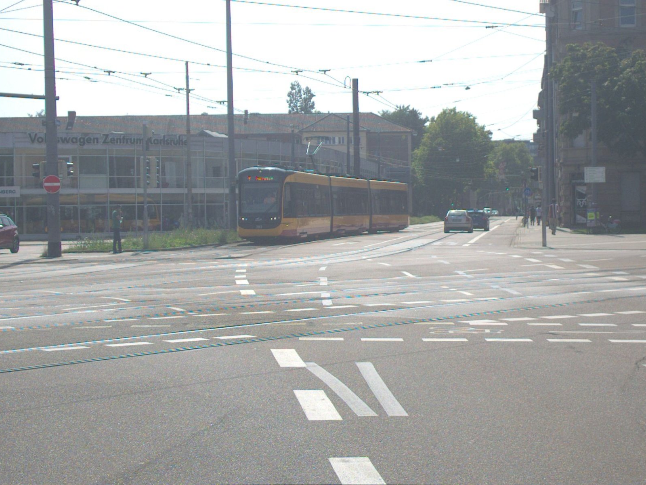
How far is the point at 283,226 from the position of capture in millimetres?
60464

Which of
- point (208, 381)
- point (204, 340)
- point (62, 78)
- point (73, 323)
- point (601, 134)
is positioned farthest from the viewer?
point (601, 134)

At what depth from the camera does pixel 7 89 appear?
46597 millimetres

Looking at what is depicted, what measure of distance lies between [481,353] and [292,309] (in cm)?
620

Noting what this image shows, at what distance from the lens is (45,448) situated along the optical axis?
8857 mm

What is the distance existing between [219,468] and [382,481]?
102 centimetres

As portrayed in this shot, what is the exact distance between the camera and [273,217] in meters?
60.6

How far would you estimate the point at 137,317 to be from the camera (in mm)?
18591

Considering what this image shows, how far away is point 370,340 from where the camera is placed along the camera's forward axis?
1544cm

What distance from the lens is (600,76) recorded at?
73962mm

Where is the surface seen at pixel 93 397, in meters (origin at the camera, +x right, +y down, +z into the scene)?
(-1.84, 1.24, 11.12)

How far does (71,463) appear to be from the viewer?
27.4 ft

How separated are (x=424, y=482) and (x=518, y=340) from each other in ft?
25.5

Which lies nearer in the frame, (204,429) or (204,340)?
(204,429)

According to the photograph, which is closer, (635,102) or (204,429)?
(204,429)

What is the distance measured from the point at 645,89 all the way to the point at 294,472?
6554 centimetres

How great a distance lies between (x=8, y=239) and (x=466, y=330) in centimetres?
3893

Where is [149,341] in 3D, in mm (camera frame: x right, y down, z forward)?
(-1941, 1093, 15432)

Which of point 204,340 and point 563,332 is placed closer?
point 204,340

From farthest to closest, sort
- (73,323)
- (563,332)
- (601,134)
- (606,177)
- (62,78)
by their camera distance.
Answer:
(601,134), (606,177), (62,78), (73,323), (563,332)

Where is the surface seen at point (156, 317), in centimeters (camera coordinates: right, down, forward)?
(-224, 100, 1860)

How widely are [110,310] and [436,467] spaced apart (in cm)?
1240

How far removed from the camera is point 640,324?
57.1 feet
